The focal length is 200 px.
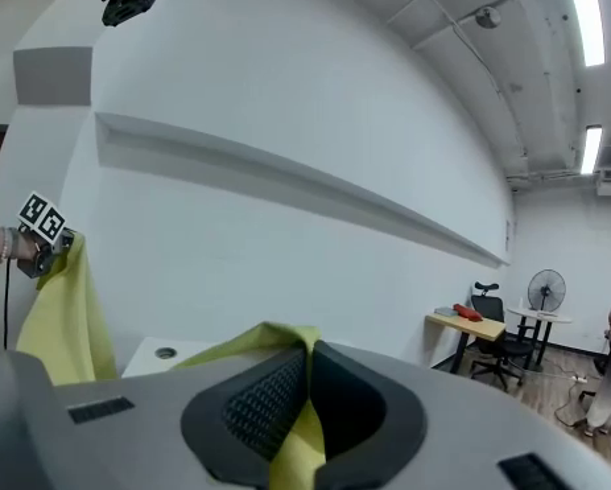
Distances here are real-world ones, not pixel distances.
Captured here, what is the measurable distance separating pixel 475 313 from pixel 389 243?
123.8 cm

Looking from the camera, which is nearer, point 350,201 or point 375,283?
point 350,201

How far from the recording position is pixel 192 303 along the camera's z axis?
762 millimetres

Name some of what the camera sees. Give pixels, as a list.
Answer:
- tablecloth [293, 443]

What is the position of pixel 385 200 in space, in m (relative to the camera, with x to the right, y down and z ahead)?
(0.449, -0.252, 1.049)

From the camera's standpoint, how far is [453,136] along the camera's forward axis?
146.3 centimetres

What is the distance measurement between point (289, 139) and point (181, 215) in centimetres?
53.6

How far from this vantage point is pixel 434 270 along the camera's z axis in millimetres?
1587

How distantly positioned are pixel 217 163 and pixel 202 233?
30.2cm

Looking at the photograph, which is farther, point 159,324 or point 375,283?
point 375,283

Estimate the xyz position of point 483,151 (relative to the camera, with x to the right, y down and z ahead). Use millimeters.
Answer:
(2354, -1258, 1942)

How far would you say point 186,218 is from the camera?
2.431 feet

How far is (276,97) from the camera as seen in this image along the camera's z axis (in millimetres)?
721

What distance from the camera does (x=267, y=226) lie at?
89.8cm

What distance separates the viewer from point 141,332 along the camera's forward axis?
0.664 m

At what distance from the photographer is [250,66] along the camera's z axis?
660mm

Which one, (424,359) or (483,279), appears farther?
(483,279)

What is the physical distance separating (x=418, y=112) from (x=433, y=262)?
1234mm
